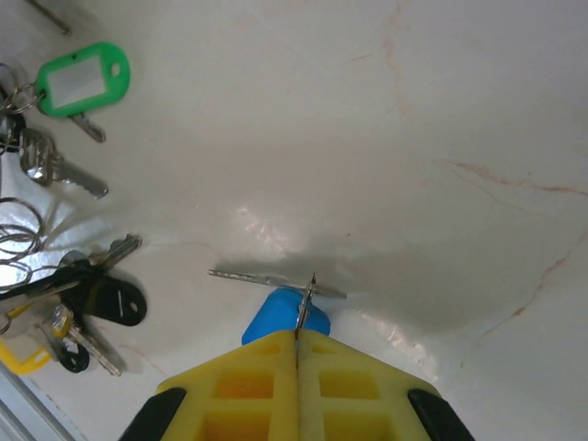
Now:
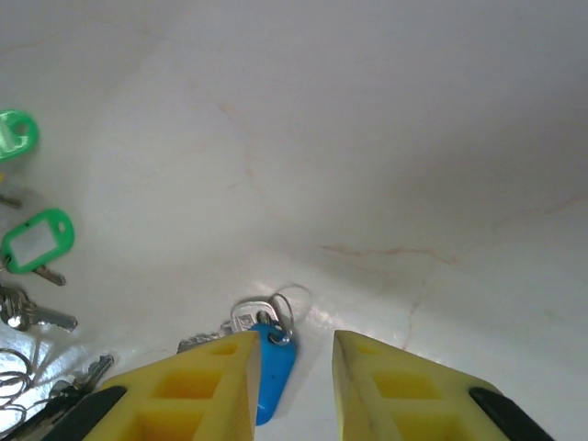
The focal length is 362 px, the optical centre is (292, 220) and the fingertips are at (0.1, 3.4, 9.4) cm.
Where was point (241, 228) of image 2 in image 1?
[352, 115]
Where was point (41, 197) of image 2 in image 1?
[98, 26]
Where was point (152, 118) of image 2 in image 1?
out of view
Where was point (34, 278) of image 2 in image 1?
[69, 126]
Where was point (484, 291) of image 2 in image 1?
out of view
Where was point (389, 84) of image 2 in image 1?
out of view
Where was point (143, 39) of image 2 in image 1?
out of view
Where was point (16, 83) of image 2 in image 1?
out of view
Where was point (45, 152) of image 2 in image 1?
out of view
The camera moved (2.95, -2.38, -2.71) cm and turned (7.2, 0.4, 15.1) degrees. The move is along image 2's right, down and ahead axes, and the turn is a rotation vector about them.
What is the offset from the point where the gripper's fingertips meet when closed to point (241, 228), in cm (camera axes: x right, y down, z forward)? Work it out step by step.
In image 1: (352, 115)
Lens distortion: small
Without the rotation = (352, 115) rotated by (-7.2, -0.4, -15.1) degrees = (325, 151)
Parallax in x = 325 - 241 = 84 px
Pixels from centre = 325 - 292 = 33 px
Depth = (focal length × move right - pixels from centre × move ahead) / parallax = (362 × 2.95 - 33 × (-2.71)) / 84 = (1067.9 - (-89.43)) / 84 = 1157.33 / 84 = 13.8 cm
Right of the camera = (x - centre x) × depth / focal length = (241 - 292) × 13.8 / 362 = -1.9 cm
Down from the camera = (y - centre y) × depth / focal length = (228 - 220) × 13.8 / 362 = 0.3 cm
From the fingertips = (right, down, depth) - fingertips = (-1.9, 0.3, 13.8) - (0.1, 3.4, 9.4) = (-2.0, -3.1, 4.4) cm
Between the fingers? no
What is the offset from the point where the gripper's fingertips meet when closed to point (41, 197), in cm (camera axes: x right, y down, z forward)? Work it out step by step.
In image 1: (98, 26)
Lens distortion: small
Without the rotation = (98, 26) rotated by (-7.2, -0.4, -15.1) degrees = (68, 134)
Parallax in y = 134 - 197 = -63 px
Pixels from centre = 134 - 220 = -86 px
Depth = (focal length × move down - pixels from centre × move ahead) / parallax = (362 × (-2.38) - (-86) × (-2.71)) / (-63) = (-861.56 - 233.06) / (-63) = -1094.62 / (-63) = 17.4 cm
Right of the camera ≈ -12.2 cm
Down from the camera ≈ -1.1 cm
From the fingertips = (right, down, depth) - fingertips = (-12.2, -1.1, 17.4) - (0.1, 3.4, 9.4) = (-12.3, -4.5, 8.0) cm
Between the fingers? no
